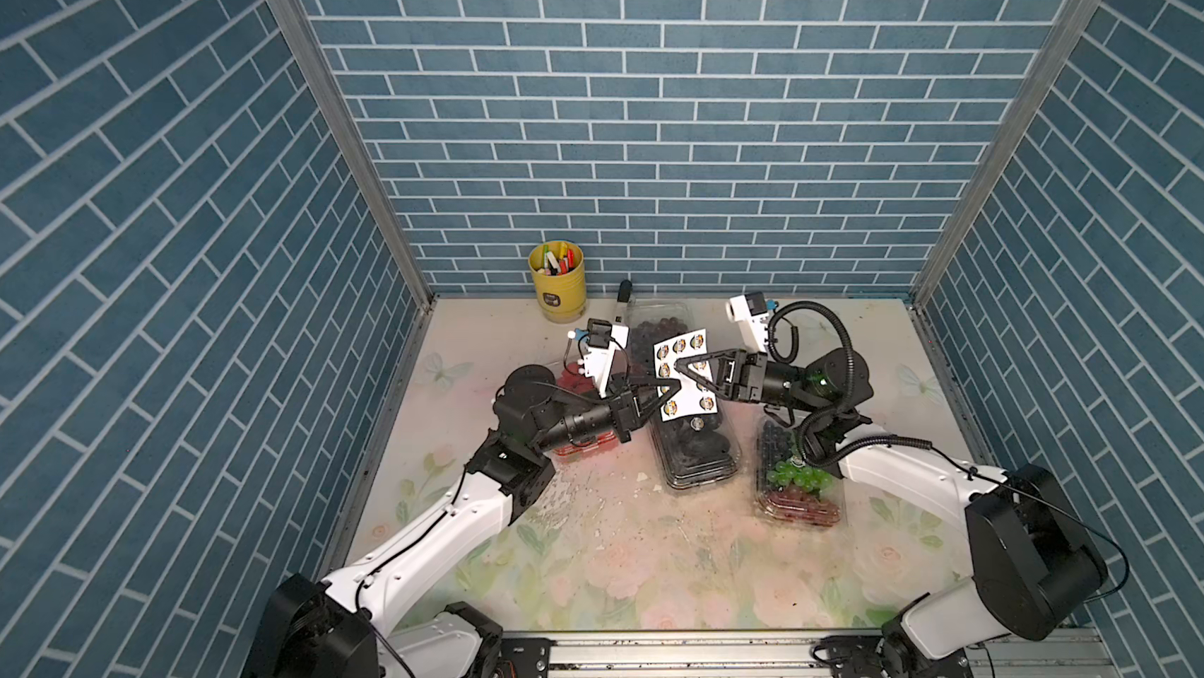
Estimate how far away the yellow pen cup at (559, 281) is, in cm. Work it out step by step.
True size: about 10.6 cm
Edge pixels: (533, 281), (585, 281)
Size in the image = 585 - 533 = 52 px
Focal length: about 520 px
Distance from the camera = focal length * true size / size in the image = 520 * 10.6 / 52 = 106.0 cm
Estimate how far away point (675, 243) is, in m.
1.159
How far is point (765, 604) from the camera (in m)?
0.811
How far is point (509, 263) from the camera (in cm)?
119.5
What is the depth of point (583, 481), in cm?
94.2
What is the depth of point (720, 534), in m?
0.879
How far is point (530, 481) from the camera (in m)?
0.587
